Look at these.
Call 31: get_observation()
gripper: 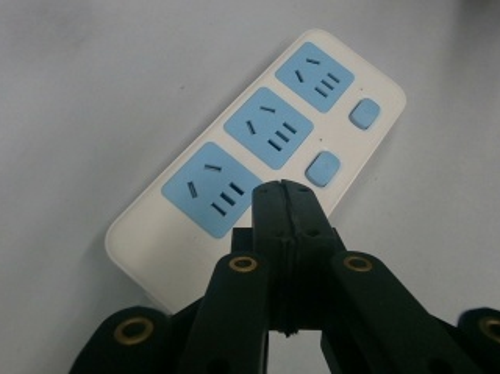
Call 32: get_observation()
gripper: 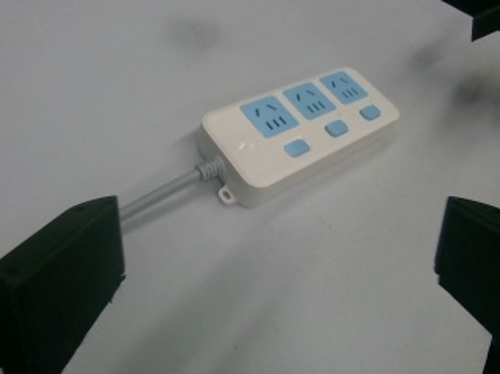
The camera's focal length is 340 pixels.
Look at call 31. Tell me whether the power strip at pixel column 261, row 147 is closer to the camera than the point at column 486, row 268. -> Yes.
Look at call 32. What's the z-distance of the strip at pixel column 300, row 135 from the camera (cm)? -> 24.9 cm.
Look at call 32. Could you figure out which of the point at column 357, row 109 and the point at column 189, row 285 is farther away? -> The point at column 357, row 109.
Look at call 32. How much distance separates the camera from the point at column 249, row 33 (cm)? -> 35.6 cm.
